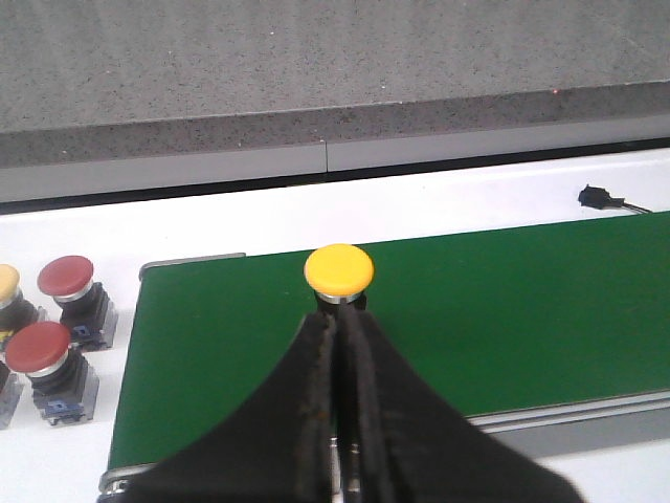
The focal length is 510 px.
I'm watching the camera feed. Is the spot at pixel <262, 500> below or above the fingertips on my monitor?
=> Below
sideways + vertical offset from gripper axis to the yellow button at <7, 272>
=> Left 9.3 in, down 3.6 in
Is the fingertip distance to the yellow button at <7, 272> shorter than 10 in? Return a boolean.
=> False
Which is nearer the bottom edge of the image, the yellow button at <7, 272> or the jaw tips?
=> The jaw tips
